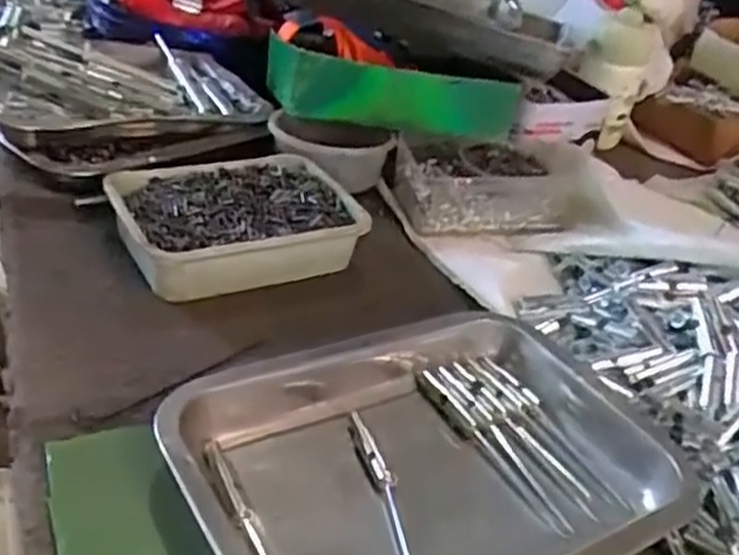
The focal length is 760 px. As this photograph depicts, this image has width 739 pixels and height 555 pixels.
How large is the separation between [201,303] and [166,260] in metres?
0.046

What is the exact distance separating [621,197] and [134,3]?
1.758 ft

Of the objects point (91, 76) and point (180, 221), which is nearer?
point (180, 221)

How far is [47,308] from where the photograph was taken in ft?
1.661

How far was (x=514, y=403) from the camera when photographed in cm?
47.7

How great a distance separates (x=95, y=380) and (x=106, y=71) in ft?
1.187

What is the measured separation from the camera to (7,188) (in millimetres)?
603

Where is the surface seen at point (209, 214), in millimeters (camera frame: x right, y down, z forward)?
(-117, -46, 557)

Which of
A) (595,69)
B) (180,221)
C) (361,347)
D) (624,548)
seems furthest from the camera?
(595,69)

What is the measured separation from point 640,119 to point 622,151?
5.6 centimetres

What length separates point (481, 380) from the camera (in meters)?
0.488

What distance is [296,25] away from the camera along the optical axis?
2.362ft

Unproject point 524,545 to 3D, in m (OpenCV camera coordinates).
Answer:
(0.082, 0.141, 0.403)

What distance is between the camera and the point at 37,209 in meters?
0.594

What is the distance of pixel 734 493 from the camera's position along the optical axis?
0.431m

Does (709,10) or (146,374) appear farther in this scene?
(709,10)

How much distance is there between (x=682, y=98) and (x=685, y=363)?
52.4 cm

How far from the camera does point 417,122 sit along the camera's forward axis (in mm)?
723

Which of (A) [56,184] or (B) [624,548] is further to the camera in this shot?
(A) [56,184]

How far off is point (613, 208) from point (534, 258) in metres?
0.097

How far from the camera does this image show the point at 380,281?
0.582 metres

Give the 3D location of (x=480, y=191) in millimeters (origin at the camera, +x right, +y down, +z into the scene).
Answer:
(94, -72, 646)

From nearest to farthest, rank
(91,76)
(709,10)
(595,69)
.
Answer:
(91,76) → (595,69) → (709,10)
